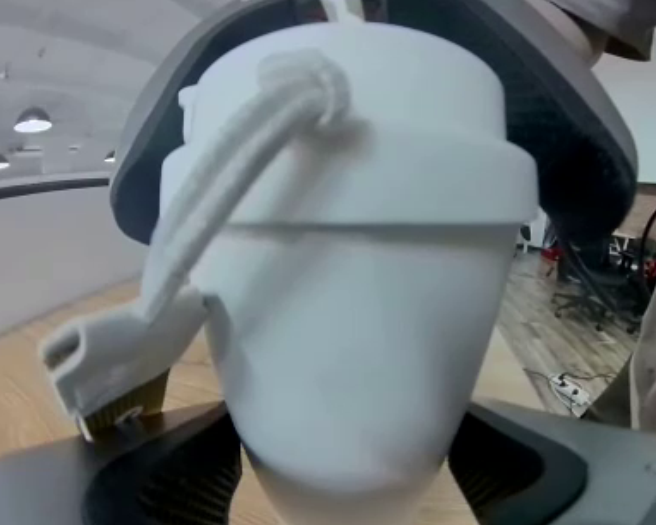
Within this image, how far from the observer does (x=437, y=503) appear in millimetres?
117

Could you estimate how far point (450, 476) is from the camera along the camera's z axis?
0.136 meters

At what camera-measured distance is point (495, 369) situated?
9.50 inches

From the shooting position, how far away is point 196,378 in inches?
9.80

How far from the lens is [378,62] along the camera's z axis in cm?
4.7

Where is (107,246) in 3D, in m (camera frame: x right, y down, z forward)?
(-0.544, -0.046, 0.537)

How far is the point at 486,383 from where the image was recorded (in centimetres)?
22.2

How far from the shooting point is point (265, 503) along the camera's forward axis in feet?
0.418

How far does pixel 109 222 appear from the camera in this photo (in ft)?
1.768

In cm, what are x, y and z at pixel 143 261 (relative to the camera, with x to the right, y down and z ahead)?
(-51.5, -0.7, 64.6)
